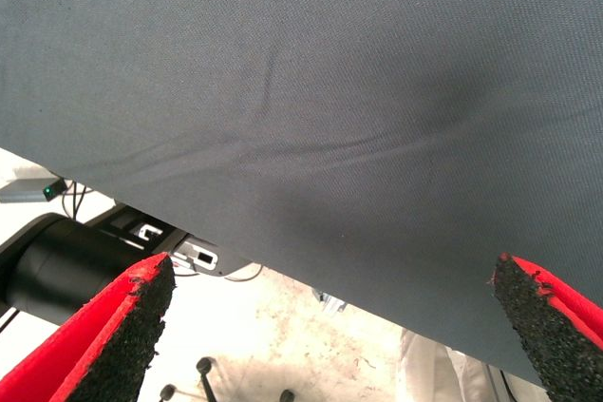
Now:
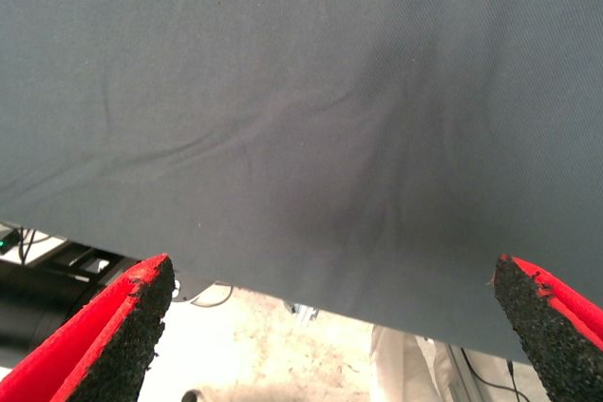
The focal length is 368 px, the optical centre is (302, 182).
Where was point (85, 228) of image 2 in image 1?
[203, 220]
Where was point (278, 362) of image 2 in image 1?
[296, 345]
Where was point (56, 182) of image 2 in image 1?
[182, 163]
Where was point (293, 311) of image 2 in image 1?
[321, 299]
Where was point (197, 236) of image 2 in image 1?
[335, 248]
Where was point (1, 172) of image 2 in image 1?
[121, 142]
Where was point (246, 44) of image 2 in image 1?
[478, 22]
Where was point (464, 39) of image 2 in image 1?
out of view
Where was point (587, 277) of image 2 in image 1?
out of view
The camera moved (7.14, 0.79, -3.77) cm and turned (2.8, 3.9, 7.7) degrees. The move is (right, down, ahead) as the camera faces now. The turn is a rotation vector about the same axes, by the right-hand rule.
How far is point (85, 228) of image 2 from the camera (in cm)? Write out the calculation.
Match in image 1: (203, 220)
Lens distortion: small
Corrected for the turn = (203, 220) rotated by (-2.8, -3.9, -7.7) degrees = (182, 254)
Parallax in x = 182 - 85 = 97 px
Pixels from centre = 182 - 302 = -120 px
Depth = (focal length · move right - pixels from centre · move ahead) / parallax = (368 · 7.14 - (-120) · (-3.77)) / 97 = (2627.52 - 452.4) / 97 = 2175.12 / 97 = 22.4 cm
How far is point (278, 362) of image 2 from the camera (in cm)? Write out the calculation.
Match in image 1: (296, 345)
Lens distortion: small
Corrected for the turn = (296, 345) rotated by (-2.8, -3.9, -7.7) degrees = (294, 368)
Parallax in x = 294 - 278 = 16 px
Pixels from centre = 294 - 302 = -8 px
Depth = (focal length · move right - pixels from centre · move ahead) / parallax = (368 · 7.14 - (-8) · (-3.77)) / 16 = (2627.52 - 30.16) / 16 = 2597.36 / 16 = 162.3 cm
